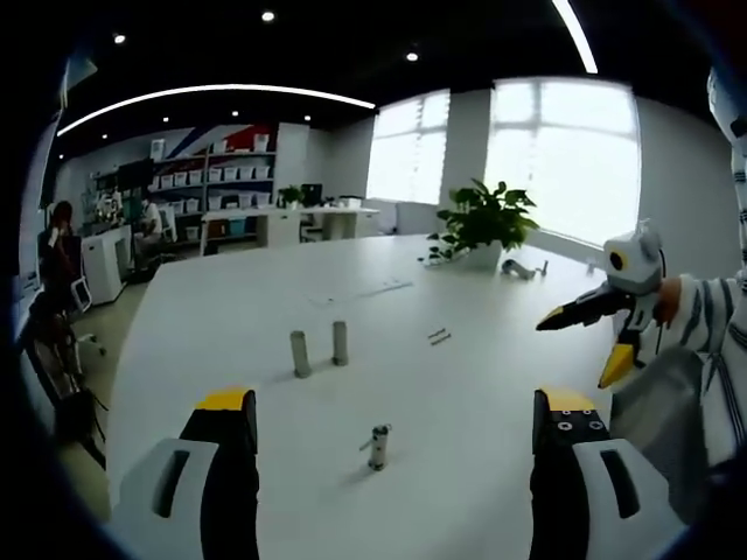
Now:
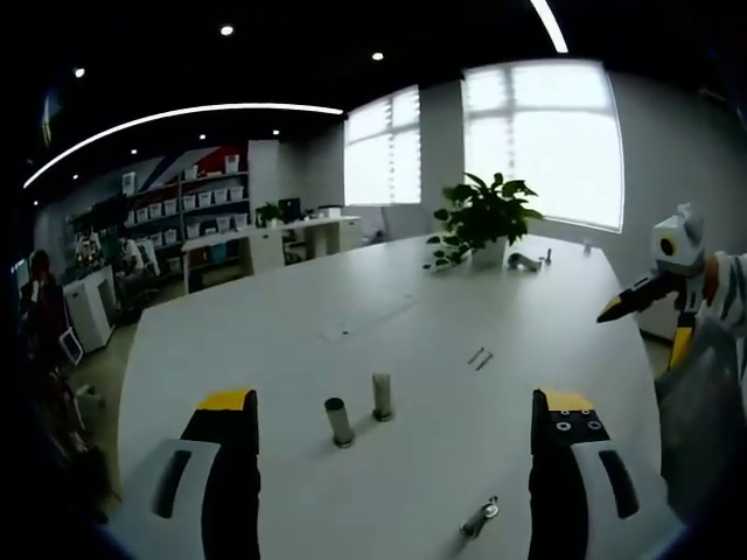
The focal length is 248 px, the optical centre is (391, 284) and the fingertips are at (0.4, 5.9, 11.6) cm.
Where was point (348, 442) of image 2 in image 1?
[306, 375]
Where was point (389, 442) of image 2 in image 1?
[338, 382]
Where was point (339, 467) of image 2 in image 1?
[292, 392]
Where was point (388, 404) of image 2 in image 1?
[344, 351]
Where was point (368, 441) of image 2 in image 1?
[324, 378]
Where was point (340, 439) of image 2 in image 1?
[300, 372]
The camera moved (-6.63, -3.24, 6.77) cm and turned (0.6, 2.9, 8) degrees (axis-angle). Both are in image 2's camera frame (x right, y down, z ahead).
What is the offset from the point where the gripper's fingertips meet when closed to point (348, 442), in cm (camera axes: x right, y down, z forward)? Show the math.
Same point in image 1: (306, 375)
Lens distortion: too large to triangulate
Depth ≈ 23.0 cm
Right of the camera ≈ -4.7 cm
Down from the camera ≈ 17.4 cm
From the fingertips = (right, down, depth) − fingertips = (-4.7, 17.4, 23.0) − (0.4, 5.9, 11.6) = (-5.1, 11.5, 11.4) cm
Is that point where the fingertips would close? no
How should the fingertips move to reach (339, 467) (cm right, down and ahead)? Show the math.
Same point in image 1: (292, 392)
Lens distortion: too large to triangulate
Depth ≈ 20.2 cm
Right of the camera ≈ -5.4 cm
Down from the camera ≈ 19.0 cm
From the fingertips = (right, down, depth) − fingertips = (-5.4, 19.0, 20.2) − (0.4, 5.9, 11.6) = (-5.8, 13.1, 8.6) cm
Is that point where the fingertips would close? no
